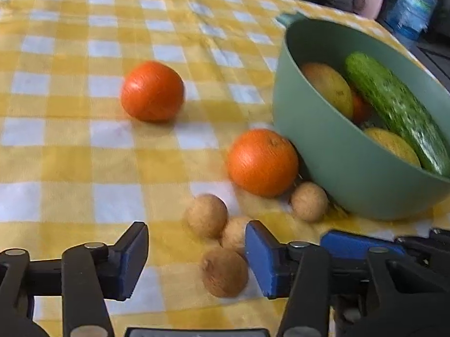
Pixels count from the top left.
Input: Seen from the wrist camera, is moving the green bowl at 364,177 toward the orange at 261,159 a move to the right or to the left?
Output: left
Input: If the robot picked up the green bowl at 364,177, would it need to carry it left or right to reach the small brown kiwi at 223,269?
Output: left
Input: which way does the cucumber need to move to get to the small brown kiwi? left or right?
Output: left
